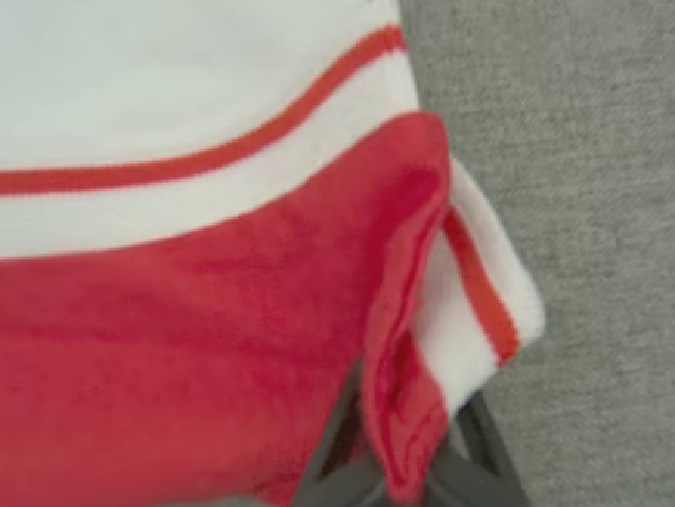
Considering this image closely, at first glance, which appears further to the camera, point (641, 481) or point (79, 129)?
point (79, 129)

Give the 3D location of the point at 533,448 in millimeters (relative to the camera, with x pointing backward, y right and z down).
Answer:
(-106, 30, 29)

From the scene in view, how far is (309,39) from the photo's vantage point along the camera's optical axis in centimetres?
12.3

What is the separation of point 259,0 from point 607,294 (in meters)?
0.076

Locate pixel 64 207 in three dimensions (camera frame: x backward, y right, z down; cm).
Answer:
(-12.2, -4.4, -0.7)

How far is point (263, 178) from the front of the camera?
11.9cm

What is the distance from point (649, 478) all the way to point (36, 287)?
9.9 centimetres

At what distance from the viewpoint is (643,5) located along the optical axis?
0.427 feet

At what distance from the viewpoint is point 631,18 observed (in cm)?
12.9

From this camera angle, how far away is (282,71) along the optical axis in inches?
4.88

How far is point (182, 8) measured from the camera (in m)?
0.130

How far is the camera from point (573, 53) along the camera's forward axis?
5.03 inches

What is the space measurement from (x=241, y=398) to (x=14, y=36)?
3.02 inches

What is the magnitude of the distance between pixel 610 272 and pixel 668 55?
0.138ft

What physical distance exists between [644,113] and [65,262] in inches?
3.89

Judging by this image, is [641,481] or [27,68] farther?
[27,68]

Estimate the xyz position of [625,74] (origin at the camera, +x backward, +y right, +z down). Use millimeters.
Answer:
(-125, 50, -31)

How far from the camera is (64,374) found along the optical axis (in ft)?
0.372

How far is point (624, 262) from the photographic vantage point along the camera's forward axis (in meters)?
0.114

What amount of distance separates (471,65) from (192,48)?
1.89 inches
